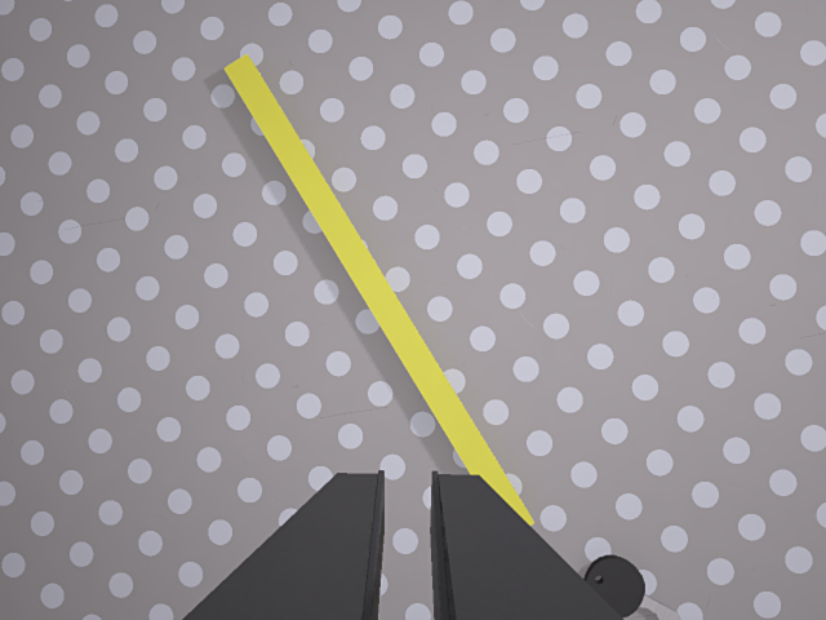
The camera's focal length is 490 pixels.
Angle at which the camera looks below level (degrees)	86°
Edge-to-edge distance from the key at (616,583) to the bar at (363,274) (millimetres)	36 mm
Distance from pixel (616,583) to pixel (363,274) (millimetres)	192 mm
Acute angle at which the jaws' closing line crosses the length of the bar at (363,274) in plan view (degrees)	58°
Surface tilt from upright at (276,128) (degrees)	90°
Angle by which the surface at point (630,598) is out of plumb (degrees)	90°
